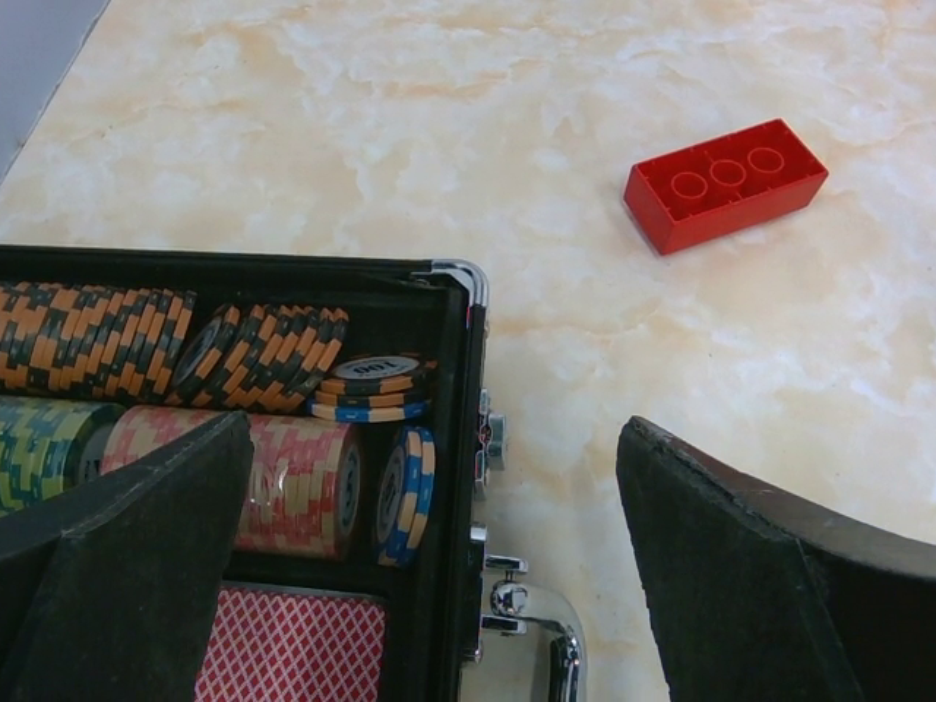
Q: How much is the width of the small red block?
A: about 36 millimetres
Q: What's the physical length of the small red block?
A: about 68 millimetres
